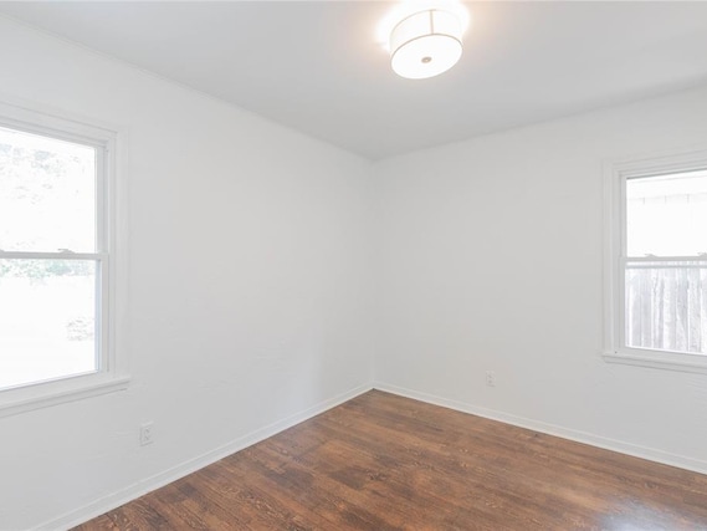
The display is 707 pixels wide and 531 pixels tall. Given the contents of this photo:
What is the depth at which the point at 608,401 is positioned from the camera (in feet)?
9.19

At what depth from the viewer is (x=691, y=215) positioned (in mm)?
2603

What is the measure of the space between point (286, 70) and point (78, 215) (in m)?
1.51

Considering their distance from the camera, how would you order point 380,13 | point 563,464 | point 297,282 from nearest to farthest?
point 380,13, point 563,464, point 297,282

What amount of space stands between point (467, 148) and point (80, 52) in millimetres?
3051

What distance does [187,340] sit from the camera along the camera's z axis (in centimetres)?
243

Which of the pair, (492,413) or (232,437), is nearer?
(232,437)

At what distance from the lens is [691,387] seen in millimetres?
2515

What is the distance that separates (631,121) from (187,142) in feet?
10.7

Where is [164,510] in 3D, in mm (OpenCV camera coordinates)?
(-1100, 1423, 2043)

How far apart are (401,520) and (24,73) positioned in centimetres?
310

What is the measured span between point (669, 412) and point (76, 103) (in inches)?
170

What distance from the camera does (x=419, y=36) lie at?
1.69m

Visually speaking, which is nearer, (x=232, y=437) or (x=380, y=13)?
(x=380, y=13)

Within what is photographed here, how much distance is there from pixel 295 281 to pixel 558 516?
2.44 metres

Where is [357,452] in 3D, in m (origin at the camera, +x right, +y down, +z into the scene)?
(0.03, 1.43, 2.72)

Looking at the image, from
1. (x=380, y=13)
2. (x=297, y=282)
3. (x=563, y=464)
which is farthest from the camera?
(x=297, y=282)

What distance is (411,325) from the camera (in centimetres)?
388

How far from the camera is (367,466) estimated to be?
252 centimetres

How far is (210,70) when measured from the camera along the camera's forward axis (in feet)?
7.30

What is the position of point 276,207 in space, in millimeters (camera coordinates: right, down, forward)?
(-671, -507, 3065)

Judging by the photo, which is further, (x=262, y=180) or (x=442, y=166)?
(x=442, y=166)

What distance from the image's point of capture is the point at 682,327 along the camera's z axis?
261cm
